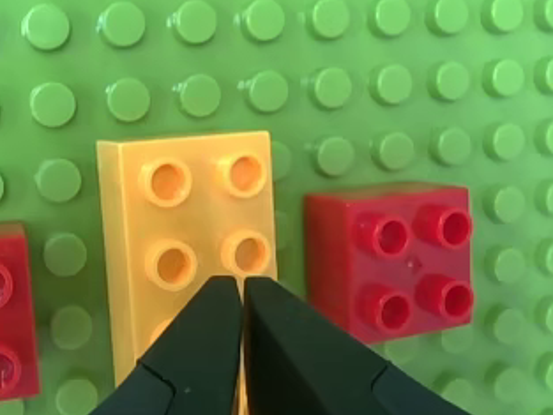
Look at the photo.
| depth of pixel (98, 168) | 6.1 inches |
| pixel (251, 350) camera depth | 3.7 inches |
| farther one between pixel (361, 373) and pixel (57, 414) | Pixel (57, 414) |
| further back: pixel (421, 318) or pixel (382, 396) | Pixel (421, 318) |
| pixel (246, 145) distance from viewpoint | 5.8 inches |
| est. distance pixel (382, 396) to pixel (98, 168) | 4.0 inches |
